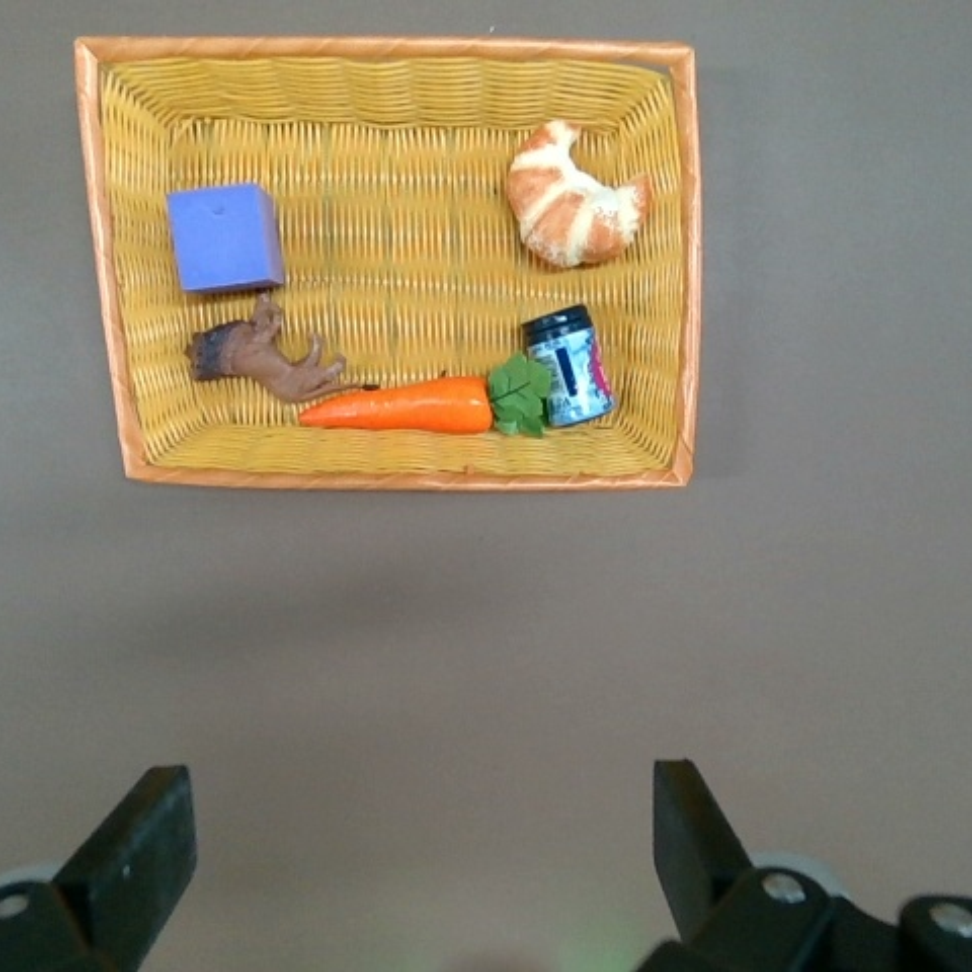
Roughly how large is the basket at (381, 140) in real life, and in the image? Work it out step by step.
Physical span ~ 39.5 cm
Edges: (98, 263), (699, 263)
Span in the image = 699 - 98 = 601 px
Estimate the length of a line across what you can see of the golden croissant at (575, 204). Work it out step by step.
Physical span ~ 9.6 cm
Edges: (513, 160), (629, 242)
Span in the image = sqrt((629 - 513)**2 + (242 - 160)**2) = 142 px
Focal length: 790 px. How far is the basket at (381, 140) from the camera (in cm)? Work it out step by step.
Depth = focal length * physical span / span in the image = 790 * 39.5 / 601 = 51.9 cm
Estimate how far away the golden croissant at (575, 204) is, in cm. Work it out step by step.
Depth = focal length * physical span / span in the image = 790 * 9.6 / 142 = 53.4 cm
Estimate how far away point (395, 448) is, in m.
0.565
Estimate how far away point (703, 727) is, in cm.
63.7
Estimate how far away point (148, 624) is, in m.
0.619
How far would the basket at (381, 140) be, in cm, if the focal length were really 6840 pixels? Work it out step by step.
Depth = focal length * physical span / span in the image = 6840 * 39.5 / 601 = 449.6 cm
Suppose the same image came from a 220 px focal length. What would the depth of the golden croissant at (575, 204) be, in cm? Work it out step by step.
Depth = focal length * physical span / span in the image = 220 * 9.6 / 142 = 14.9 cm
